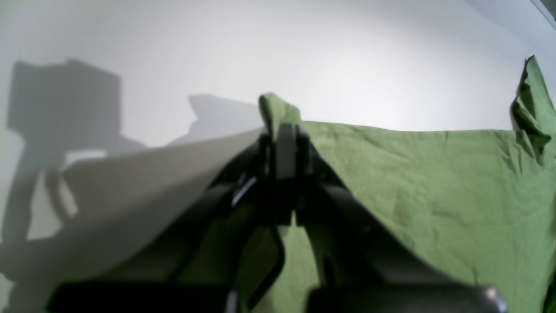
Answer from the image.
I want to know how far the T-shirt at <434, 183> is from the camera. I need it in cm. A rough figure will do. 22 cm
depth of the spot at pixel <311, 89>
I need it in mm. 180 mm
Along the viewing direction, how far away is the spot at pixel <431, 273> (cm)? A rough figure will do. 5 cm
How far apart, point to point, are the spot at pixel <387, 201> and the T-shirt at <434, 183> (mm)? 64 mm
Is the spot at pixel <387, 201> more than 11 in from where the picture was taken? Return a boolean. false
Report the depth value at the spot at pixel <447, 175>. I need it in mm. 230 mm
